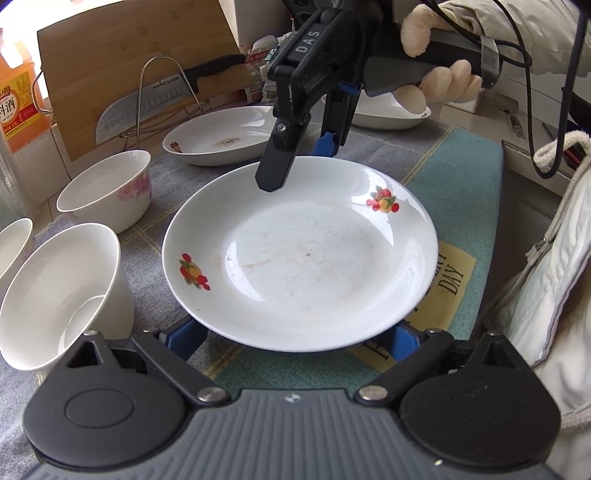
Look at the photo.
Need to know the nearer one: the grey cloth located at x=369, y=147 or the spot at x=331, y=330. spot at x=331, y=330
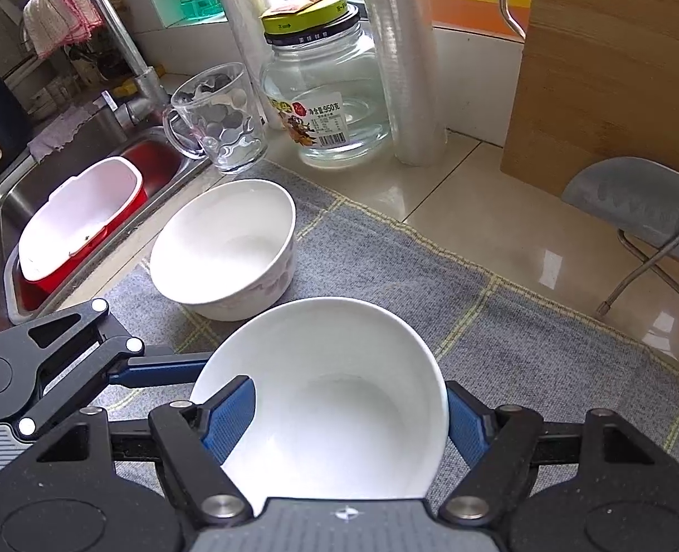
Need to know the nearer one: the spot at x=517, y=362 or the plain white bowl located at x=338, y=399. plain white bowl located at x=338, y=399
